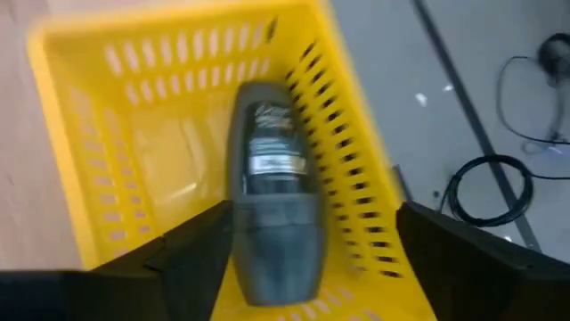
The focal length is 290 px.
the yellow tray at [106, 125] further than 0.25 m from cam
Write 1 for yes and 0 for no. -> 0
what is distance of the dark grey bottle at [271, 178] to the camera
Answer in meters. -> 0.119 m
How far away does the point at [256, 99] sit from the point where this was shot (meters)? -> 0.137 m
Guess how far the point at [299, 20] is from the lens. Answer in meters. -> 0.123 m
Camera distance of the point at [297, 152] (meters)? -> 0.130 m
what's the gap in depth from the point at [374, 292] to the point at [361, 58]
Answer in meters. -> 0.065 m
